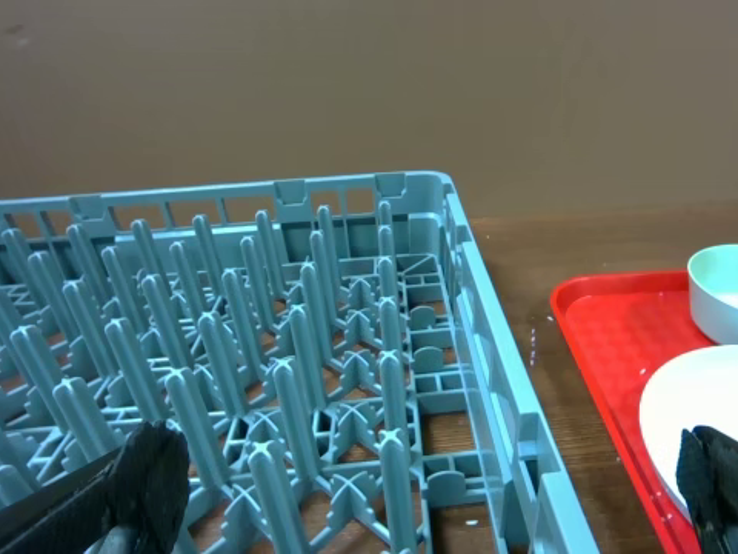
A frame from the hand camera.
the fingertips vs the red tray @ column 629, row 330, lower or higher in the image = lower
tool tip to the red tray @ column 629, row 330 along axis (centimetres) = 28
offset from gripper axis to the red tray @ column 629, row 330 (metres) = right: 0.16 and down: 0.14
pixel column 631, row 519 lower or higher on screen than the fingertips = lower
